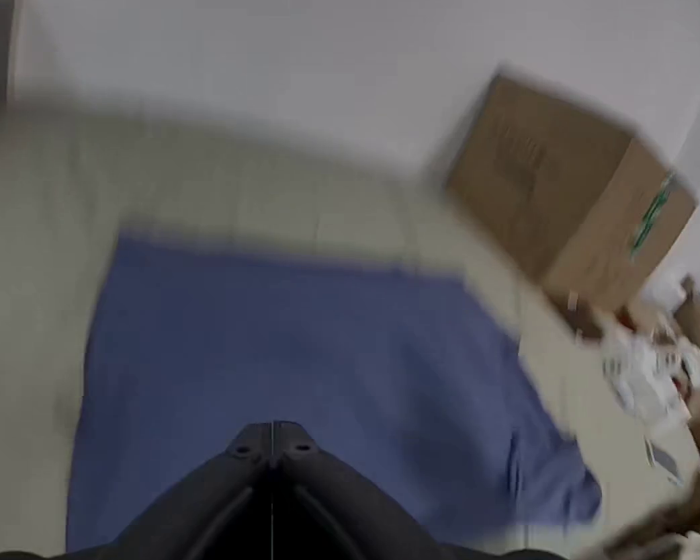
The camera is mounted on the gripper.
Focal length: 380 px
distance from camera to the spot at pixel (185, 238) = 50 centimetres.
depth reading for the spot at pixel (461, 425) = 45 centimetres.
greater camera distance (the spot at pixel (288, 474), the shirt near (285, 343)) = The shirt near (285, 343).
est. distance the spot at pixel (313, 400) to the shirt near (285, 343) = 8 centimetres.
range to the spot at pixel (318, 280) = 55 centimetres.
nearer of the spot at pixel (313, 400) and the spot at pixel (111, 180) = The spot at pixel (313, 400).
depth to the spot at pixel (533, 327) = 76 centimetres.
